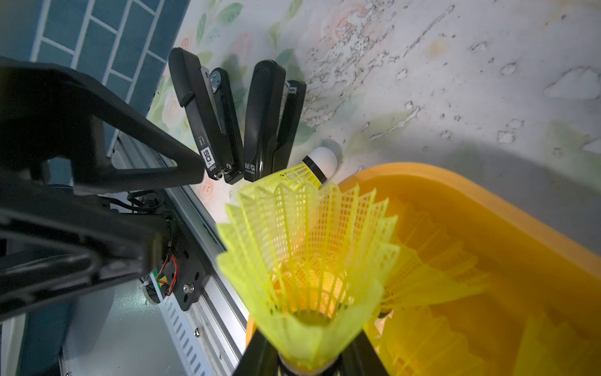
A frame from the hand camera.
Operator: Find the distance between the deli stapler at (207, 111) and the camera.
(A) 23.9cm (B) 10.5cm (C) 15.9cm (D) 7.0cm
Robot: A
Operator: Is it pixel (519, 84) or pixel (115, 314) that's farther from the camera?
(A) pixel (519, 84) (B) pixel (115, 314)
Robot: B
Operator: camera to pixel (335, 146) distance pls
(A) 70.7cm (B) 19.2cm (C) 36.8cm
Robot: B
Operator: Looking at this photo, is pixel (271, 319) farther from the camera than pixel (147, 39)?
(A) No (B) Yes
Robot: A
